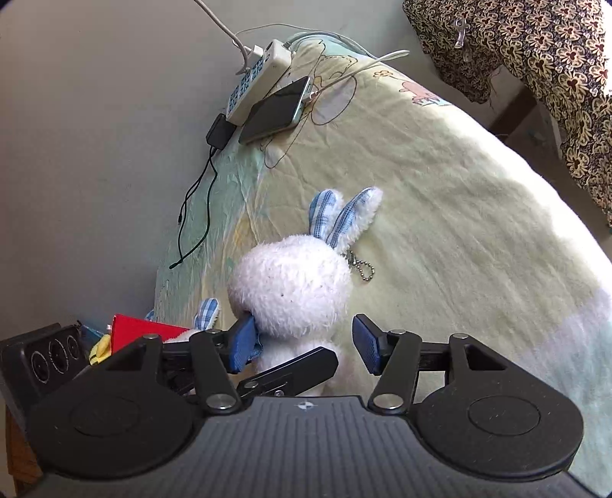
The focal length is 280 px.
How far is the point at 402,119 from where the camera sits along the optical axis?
18.4 centimetres

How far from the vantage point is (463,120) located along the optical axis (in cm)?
15.1

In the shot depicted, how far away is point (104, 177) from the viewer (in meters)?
0.553

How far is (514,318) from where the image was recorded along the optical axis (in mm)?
101

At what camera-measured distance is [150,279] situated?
0.832 m

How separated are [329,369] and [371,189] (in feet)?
0.384

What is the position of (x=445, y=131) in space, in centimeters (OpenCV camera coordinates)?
(8.6, -7.3, 15.4)

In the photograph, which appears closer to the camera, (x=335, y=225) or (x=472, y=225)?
(x=472, y=225)

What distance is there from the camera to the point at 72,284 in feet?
2.430

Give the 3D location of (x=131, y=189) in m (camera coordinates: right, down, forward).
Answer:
(-0.438, -0.148, 0.602)

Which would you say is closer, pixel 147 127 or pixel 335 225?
pixel 335 225

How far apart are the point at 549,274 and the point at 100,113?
724 mm

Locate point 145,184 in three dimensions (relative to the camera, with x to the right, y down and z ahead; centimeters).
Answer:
(-39.8, -15.7, 60.7)

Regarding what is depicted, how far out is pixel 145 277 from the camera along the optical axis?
2.686 ft

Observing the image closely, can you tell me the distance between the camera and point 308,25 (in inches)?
17.44

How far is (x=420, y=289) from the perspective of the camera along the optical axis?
146mm

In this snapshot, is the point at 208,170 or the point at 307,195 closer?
the point at 307,195

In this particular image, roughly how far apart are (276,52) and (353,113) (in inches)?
9.91

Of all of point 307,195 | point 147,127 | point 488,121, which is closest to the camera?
point 307,195

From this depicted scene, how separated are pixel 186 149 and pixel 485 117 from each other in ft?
2.848

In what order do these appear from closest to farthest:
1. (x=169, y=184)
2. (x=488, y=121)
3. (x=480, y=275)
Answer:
1. (x=480, y=275)
2. (x=169, y=184)
3. (x=488, y=121)

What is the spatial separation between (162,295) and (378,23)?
84.1 cm

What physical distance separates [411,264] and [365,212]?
1.85 inches
